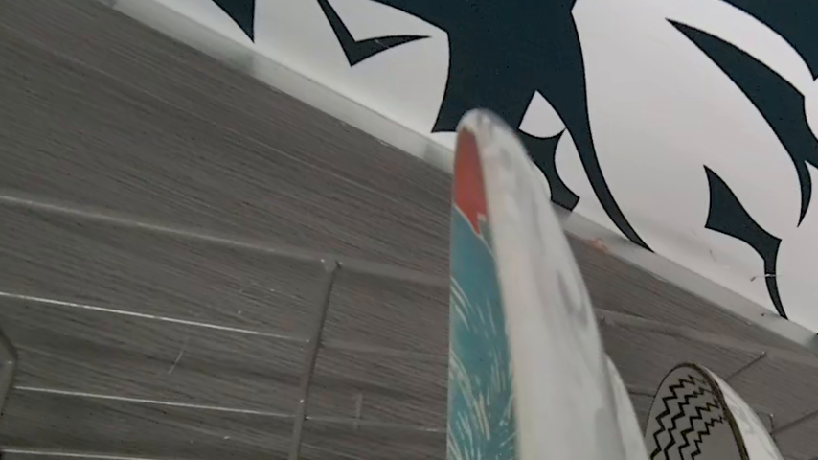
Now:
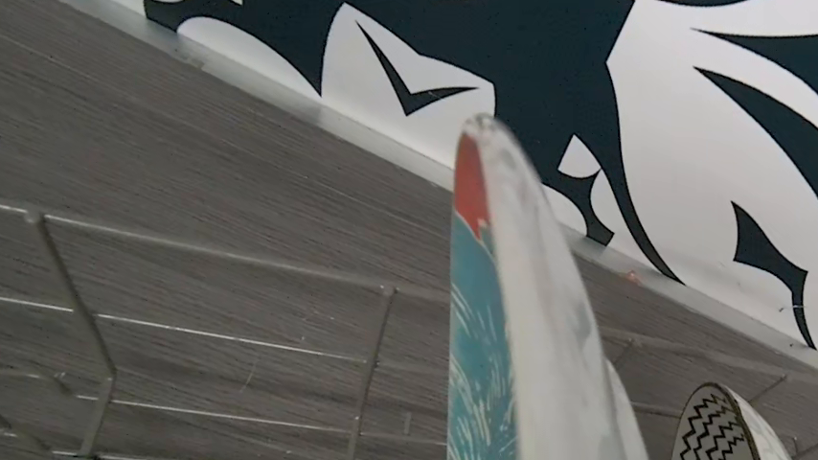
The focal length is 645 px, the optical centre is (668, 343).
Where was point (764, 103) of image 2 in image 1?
[740, 59]
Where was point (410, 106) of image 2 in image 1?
[355, 56]
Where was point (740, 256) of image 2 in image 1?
[712, 223]
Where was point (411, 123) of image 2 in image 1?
[356, 74]
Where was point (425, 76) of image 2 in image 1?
[371, 21]
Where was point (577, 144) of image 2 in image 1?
[539, 101]
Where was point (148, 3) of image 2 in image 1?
out of view
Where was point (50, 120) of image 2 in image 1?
out of view
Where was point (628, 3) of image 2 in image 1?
out of view
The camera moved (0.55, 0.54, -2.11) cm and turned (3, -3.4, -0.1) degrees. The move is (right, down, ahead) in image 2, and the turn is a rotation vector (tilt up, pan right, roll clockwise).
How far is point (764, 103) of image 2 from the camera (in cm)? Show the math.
In image 1: (740, 59)
Lens distortion: small, but non-square pixels can throw off triangulation
Depth ≈ 43.6 cm
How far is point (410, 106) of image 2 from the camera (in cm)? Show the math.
In image 1: (355, 56)
Lens distortion: small, but non-square pixels can throw off triangulation
Depth ≈ 47.2 cm
